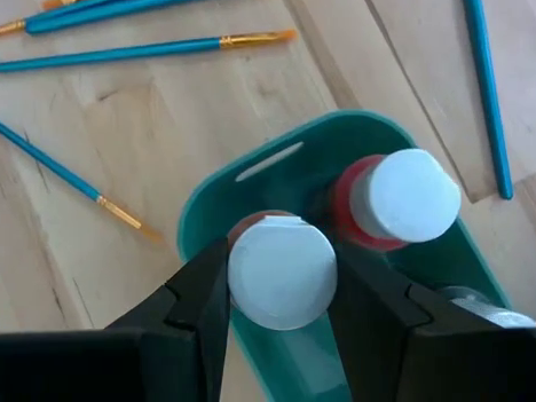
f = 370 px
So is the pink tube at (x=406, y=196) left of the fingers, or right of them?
right
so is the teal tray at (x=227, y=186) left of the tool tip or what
yes
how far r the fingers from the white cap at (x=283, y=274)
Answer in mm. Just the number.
18
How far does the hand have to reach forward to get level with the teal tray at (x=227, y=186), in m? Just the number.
0.055
